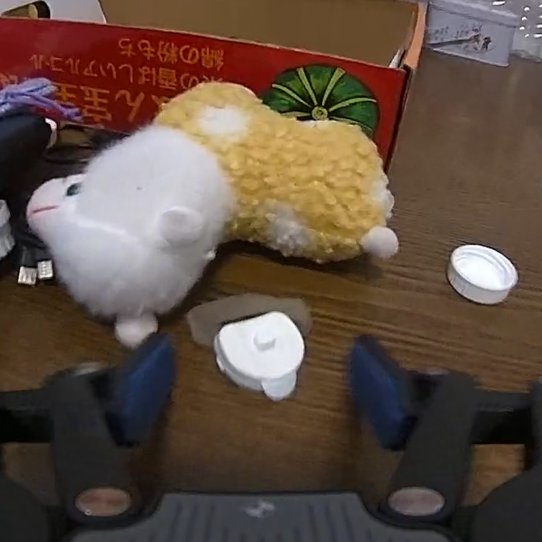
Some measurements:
(1) After spinning the image half a turn, is the red cardboard box at x=119, y=40 on the left-hand side?
A. no B. yes
Solution: A
(2) For someone looking through this camera's viewfinder, is the plush sheep on their left or right?
A. left B. right
Solution: A
(3) If this photo were rotated 180 degrees, which side of the white flip-top lid would the plush sheep be on: left or right?
A. left B. right
Solution: B
(4) If the photo were a map with north at the top, would the white flip-top lid be south of the plush sheep?
A. yes B. no
Solution: A
(5) Pulling a blind down over this picture from the top, which disappears first: the plush sheep or the white flip-top lid?
A. the white flip-top lid B. the plush sheep
Solution: B
